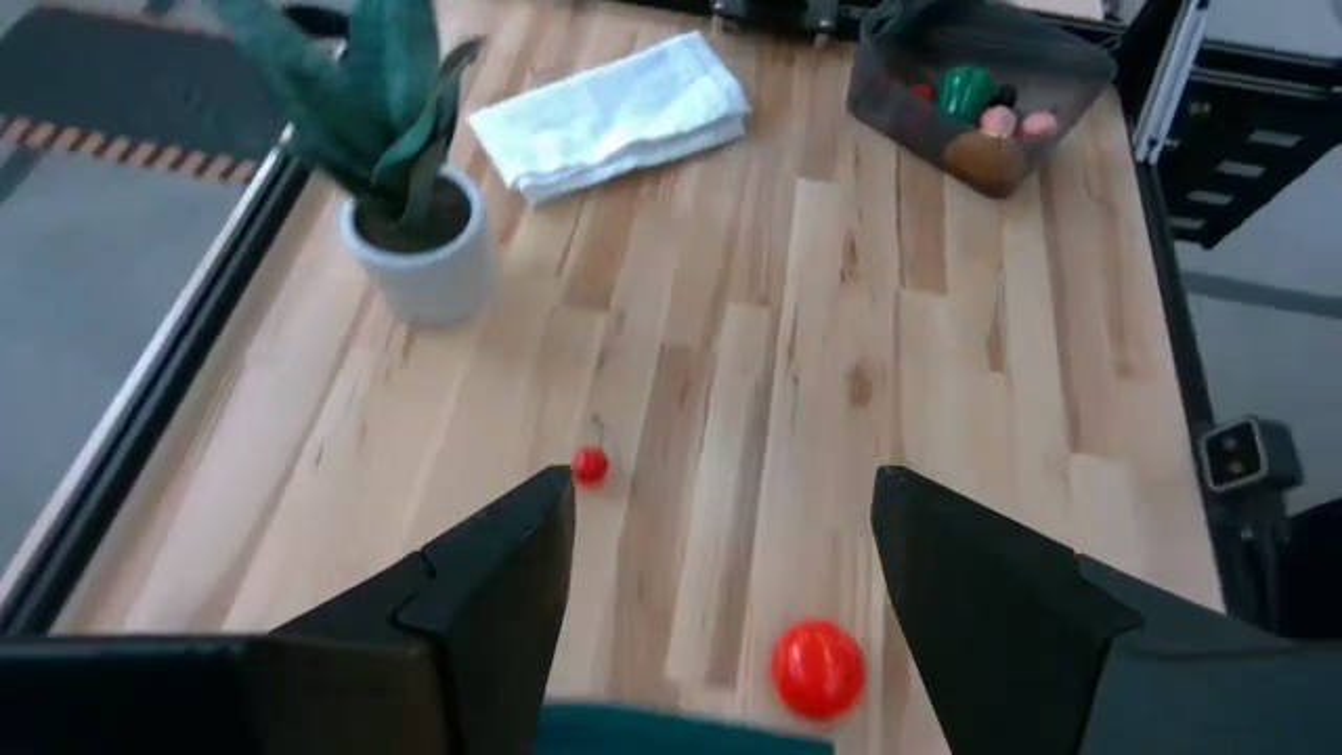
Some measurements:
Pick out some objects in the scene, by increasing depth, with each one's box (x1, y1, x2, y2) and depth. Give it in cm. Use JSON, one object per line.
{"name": "red cherry", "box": [772, 619, 866, 721], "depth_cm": 38.3}
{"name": "potted green plant", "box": [212, 0, 493, 327], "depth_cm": 39.4}
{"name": "small black camera", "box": [1197, 415, 1302, 495], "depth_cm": 45.2}
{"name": "brown potato", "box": [941, 132, 1027, 197], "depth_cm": 59.2}
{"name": "teal object", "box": [937, 65, 998, 126], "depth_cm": 60.5}
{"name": "white cloth", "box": [470, 31, 751, 203], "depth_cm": 62.0}
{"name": "gray plastic bin", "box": [847, 0, 1116, 197], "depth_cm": 66.5}

